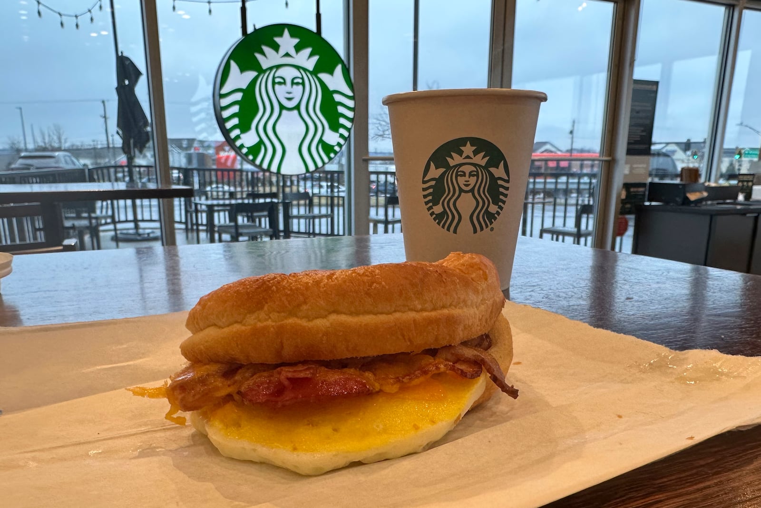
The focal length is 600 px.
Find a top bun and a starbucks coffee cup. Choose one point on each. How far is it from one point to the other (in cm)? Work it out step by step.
Top bun: pixel (345, 312), depth ≈ 20.7 cm
Starbucks coffee cup: pixel (463, 171), depth ≈ 33.0 cm
Difference in the image plane ≈ 8.8 cm
Depth difference = 33.0 − 20.7 = 12.3 cm
Total distance = √(difference in the image plane² + depth difference²) = √(8.8² + 12.3²) = 15.1 cm
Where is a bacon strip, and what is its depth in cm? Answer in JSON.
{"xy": [327, 377], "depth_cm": 21.1}
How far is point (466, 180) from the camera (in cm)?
33.1
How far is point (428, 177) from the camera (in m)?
0.34
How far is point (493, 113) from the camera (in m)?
0.33
